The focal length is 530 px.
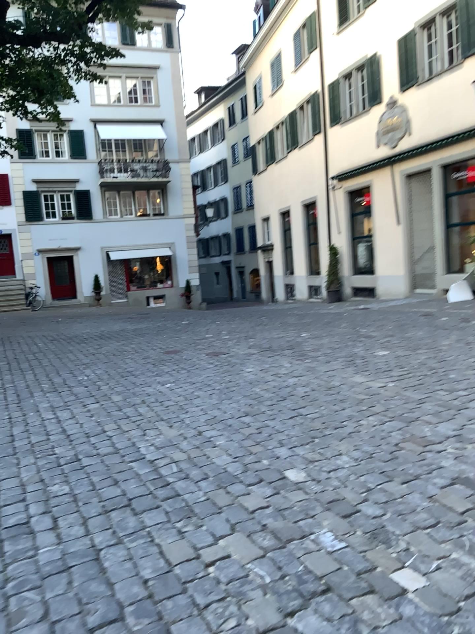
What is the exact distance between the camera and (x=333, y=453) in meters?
3.34

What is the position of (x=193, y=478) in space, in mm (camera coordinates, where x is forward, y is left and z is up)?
(3088, 254, -983)

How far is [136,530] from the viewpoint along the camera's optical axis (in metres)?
2.54

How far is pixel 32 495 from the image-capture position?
9.85 feet

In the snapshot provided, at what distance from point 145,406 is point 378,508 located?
2519 millimetres

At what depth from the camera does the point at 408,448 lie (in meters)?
3.34

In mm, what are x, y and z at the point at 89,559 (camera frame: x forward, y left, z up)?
(2320, 649, -1098)

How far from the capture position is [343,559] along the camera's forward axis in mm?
2193

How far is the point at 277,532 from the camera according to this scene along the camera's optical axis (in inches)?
96.2

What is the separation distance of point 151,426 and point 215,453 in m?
0.82

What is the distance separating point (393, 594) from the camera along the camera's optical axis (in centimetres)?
196

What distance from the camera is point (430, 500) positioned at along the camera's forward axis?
2.64m

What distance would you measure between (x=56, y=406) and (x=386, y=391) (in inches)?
116

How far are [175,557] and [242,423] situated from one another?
5.85ft

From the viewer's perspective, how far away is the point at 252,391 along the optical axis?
16.3ft

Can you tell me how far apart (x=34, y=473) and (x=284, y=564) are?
6.05ft

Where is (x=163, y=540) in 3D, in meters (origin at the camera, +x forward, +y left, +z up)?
(2.44, 0.34, -1.06)
